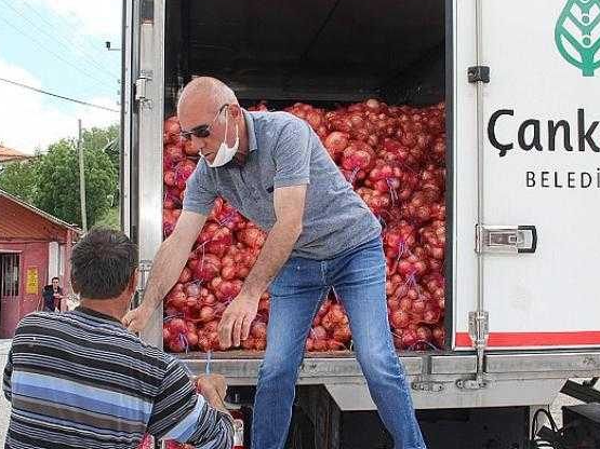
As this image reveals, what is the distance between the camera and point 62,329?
7.02 ft

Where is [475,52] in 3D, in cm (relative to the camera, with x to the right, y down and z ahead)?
(75, -74, 350)

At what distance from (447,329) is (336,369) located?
0.51 m

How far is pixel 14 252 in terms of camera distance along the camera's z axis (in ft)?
74.1

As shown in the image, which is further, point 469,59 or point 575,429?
point 575,429

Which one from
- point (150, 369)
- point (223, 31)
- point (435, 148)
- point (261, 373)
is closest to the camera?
point (150, 369)

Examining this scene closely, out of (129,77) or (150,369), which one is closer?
(150,369)

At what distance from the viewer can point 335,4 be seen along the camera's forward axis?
579 centimetres

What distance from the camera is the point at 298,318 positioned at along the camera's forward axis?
3.34 metres

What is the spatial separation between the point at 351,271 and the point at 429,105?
129 inches

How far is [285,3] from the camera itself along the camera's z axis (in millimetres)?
5720

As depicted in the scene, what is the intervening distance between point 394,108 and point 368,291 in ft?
7.28

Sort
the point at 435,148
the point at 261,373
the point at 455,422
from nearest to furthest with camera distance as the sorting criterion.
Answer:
the point at 261,373 → the point at 455,422 → the point at 435,148

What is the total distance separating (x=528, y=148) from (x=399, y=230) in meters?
1.13

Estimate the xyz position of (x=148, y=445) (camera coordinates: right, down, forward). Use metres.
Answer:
(-0.51, 0.74, 2.66)

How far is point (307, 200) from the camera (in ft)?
10.7

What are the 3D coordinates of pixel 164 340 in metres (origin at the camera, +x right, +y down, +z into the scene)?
(-0.64, 0.55, 3.77)

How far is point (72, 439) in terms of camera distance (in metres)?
2.09

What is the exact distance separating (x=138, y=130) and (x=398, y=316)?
1.64 m

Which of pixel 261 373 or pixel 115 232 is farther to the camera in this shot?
pixel 261 373

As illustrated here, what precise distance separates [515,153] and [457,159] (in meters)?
0.25

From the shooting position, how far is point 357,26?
6.30m

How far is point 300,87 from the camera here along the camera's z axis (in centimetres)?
740
